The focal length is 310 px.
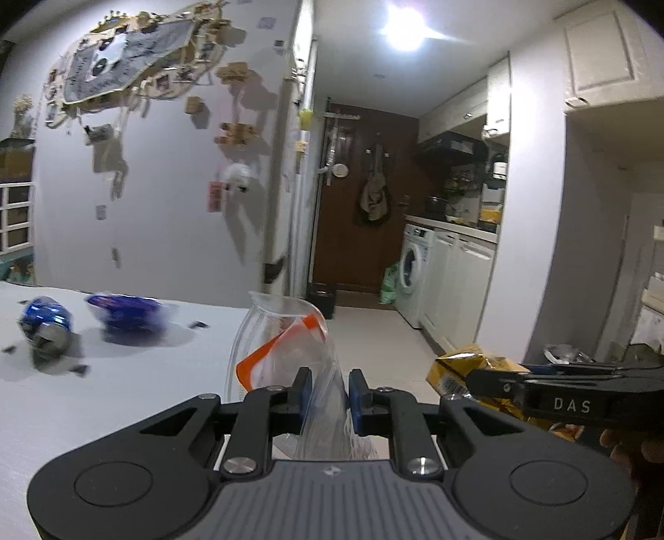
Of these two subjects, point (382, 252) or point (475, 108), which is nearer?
point (475, 108)

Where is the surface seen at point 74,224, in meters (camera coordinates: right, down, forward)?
(-1.030, -0.315, 0.898)

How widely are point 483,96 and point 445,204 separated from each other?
120.2 centimetres

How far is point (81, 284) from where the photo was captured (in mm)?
977

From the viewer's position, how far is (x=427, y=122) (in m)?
2.50

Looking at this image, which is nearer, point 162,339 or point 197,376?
point 197,376

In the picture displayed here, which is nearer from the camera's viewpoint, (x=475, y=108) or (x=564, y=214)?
(x=564, y=214)

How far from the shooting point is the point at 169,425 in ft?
0.26

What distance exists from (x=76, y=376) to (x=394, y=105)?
307.1cm

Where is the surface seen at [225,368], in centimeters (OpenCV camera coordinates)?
(-12.0, 7.3, 33.2)

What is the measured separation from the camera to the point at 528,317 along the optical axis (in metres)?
1.11

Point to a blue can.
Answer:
(46, 328)

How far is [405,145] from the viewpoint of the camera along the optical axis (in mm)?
2806

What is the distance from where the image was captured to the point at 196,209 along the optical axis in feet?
3.06

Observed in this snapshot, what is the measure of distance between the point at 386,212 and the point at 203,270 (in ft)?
7.76

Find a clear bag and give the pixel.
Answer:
(286, 345)

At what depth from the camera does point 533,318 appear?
3.500ft

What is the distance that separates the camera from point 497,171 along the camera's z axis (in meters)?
1.45

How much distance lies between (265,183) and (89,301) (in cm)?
72.0
